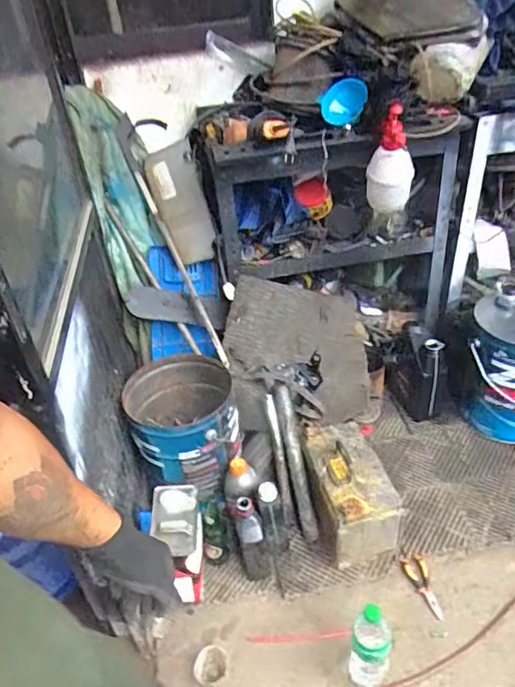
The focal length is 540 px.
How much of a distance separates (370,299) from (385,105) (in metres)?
0.72

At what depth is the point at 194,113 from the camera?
1.43 m

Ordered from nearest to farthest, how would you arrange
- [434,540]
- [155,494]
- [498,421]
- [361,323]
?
[155,494]
[434,540]
[498,421]
[361,323]

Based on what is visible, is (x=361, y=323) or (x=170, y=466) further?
(x=361, y=323)

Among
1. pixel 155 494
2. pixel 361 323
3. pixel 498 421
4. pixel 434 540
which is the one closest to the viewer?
pixel 155 494

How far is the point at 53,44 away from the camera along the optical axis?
48.25 inches

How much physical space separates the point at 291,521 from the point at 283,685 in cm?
37.7

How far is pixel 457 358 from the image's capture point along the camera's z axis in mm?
1558

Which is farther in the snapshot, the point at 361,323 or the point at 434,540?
the point at 361,323

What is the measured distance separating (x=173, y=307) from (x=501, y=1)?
3.134 ft

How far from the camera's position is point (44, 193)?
4.606ft

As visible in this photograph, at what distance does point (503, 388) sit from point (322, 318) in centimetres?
55.3

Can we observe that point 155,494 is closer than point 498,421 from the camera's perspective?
Yes

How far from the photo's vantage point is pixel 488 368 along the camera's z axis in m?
1.50

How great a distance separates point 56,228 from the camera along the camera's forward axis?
142.5 centimetres

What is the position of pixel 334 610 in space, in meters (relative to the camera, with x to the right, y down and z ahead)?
(0.182, 0.630, 1.275)

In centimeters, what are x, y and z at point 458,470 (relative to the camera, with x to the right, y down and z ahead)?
(57.5, 36.3, 153.8)

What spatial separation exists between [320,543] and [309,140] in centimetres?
99.0

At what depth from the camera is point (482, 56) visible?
1201 millimetres

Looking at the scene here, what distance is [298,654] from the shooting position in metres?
1.20

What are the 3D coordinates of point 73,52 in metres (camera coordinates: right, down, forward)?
(-0.435, -0.685, 1.272)

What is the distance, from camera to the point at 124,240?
1.42m

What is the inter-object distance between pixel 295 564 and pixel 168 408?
52.6 centimetres
